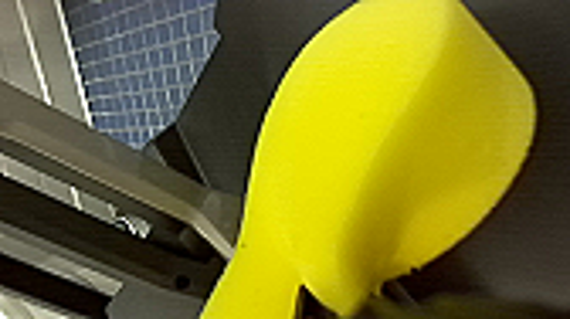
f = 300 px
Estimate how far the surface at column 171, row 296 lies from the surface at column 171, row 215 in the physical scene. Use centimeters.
Straight line: 5.0 cm.
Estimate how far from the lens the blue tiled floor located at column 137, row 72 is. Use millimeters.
827 mm, roughly.
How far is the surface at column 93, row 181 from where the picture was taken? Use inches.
About 7.2 in.
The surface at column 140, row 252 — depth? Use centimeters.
Maybe 18.1 cm.
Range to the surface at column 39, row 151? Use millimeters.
It's roughly 172 mm from the lens.
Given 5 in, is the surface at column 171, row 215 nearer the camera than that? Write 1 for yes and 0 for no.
0
